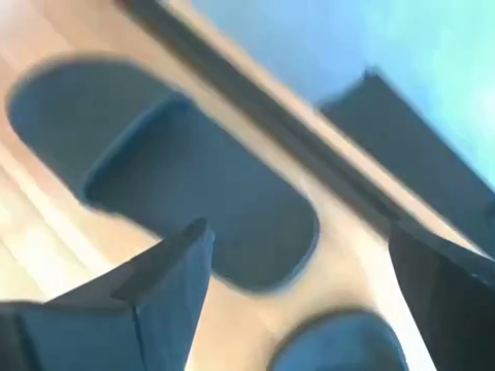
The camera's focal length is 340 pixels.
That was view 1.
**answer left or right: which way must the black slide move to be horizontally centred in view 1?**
right

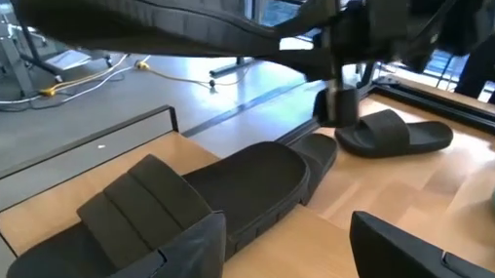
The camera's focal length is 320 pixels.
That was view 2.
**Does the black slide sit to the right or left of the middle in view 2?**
right

